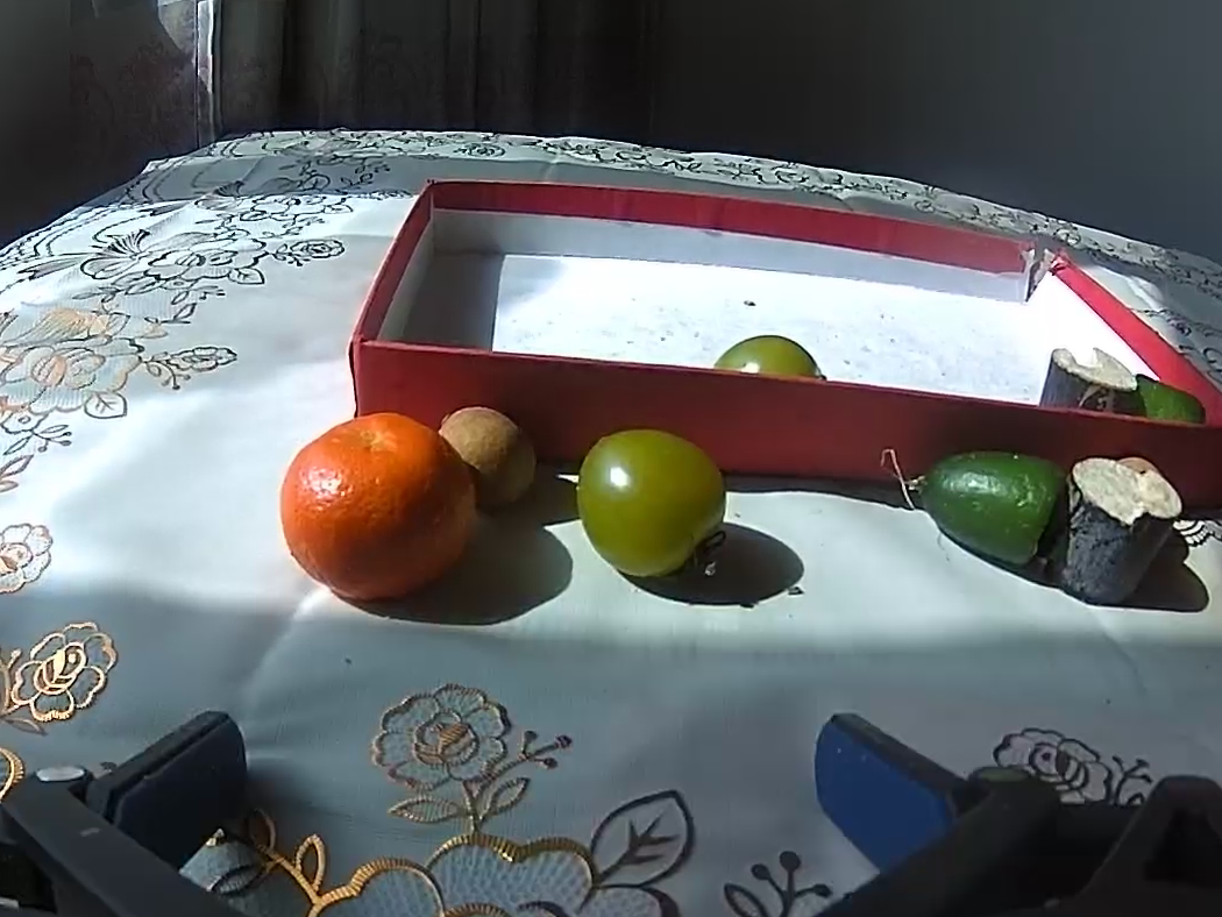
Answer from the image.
Is the green tomato at (654, 497)'s width bigger than 3 inches?
A: No
B: Yes
=> A
The orange at (376, 497) to the small brown fruit at (485, 440), how far?
A: 2 inches
B: 3 inches
=> A
Planning a pinch grasp: is the orange at (376, 497) narrower than the 3 inches finger gap?
A: No
B: Yes
=> B
